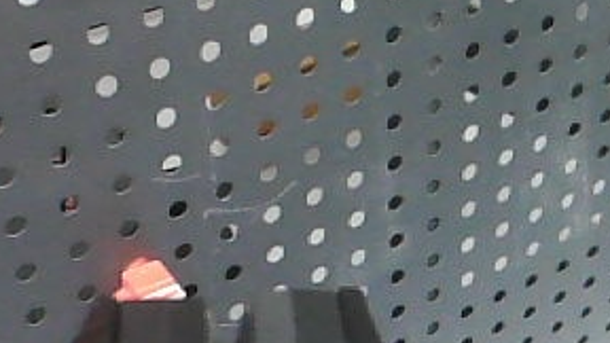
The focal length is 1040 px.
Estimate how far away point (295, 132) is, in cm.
31.5
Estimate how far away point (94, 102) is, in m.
0.28
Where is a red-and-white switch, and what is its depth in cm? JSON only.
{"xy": [147, 278], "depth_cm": 30.0}
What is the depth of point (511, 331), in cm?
41.5
